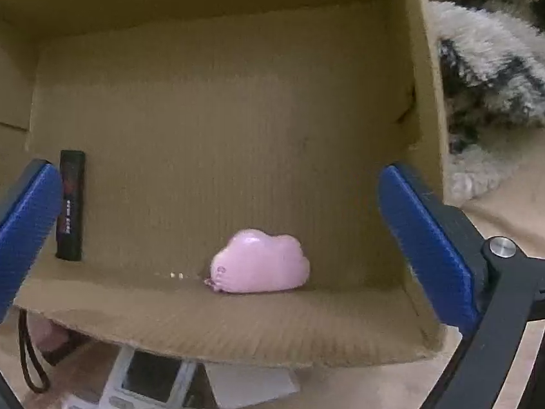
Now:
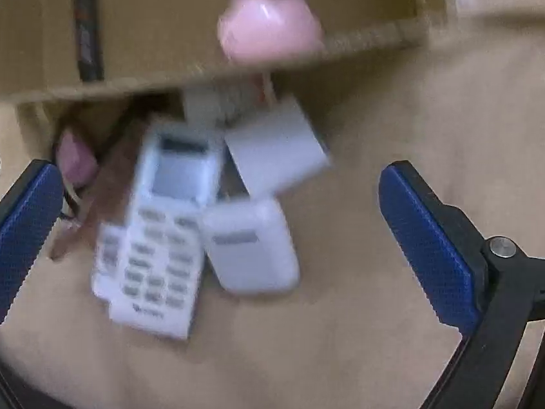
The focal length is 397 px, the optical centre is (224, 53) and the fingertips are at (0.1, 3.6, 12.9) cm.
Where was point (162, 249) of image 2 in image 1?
out of view
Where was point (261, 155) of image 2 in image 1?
[236, 385]
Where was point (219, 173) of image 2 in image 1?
[191, 378]
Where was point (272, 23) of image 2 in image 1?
[263, 260]
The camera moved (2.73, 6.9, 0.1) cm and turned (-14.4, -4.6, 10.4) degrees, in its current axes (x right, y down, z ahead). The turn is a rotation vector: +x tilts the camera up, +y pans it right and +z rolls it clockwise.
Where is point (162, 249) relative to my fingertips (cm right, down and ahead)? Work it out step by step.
In image 1: out of view, so can't triangulate
Depth ~ 18.6 cm
Right of the camera ~ -3.2 cm
Down from the camera ~ 10.1 cm
Offset = (right, down, depth) - fingertips = (-3.2, 10.1, 18.6) - (0.1, 3.6, 12.9) = (-3.3, 6.5, 5.7) cm
Is that point where the fingertips would close? no
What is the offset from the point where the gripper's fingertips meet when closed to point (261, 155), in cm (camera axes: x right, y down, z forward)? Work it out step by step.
In image 1: (236, 385)
Lens distortion: too large to triangulate
Depth ~ 18.3 cm
Right of the camera = (x - centre x) * depth / focal length = (261 - 224) * 18.3 / 397 = 1.7 cm
Down from the camera = (y - centre y) * depth / focal length = (155 - 53) * 18.3 / 397 = 4.7 cm
Offset = (right, down, depth) - fingertips = (1.7, 4.7, 18.3) - (0.1, 3.6, 12.9) = (1.6, 1.1, 5.4) cm
Is that point where the fingertips would close? no
